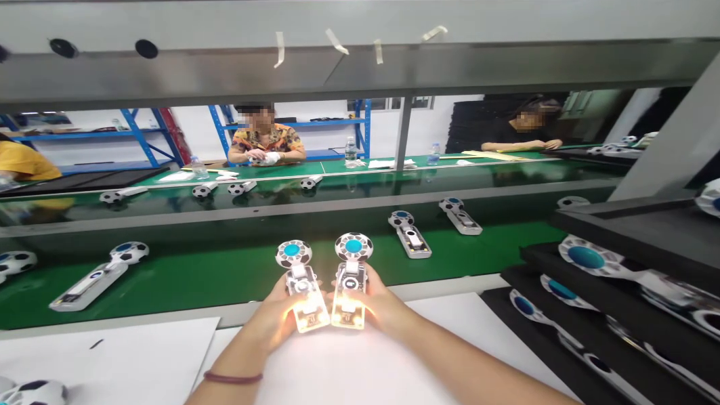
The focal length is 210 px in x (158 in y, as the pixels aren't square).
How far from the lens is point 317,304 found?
12.87 inches

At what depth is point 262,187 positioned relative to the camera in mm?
1101

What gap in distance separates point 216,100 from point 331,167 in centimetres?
90.4

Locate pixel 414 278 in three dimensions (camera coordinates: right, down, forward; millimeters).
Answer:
(104, 198, 458)

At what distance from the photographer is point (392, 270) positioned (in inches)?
18.63

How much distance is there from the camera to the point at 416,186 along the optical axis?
4.614 ft

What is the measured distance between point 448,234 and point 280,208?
540 mm

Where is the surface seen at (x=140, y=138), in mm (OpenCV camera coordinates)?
(-3077, -1183, 2508)

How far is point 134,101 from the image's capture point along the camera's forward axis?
51.69 inches

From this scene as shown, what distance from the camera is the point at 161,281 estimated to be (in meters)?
0.438

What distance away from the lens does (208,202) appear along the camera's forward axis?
0.826 m

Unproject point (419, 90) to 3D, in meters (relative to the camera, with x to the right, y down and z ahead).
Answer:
(0.261, -0.667, 0.954)

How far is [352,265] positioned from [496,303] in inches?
9.24

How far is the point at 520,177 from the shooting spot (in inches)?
83.03

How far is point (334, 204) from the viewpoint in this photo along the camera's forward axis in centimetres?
77.6
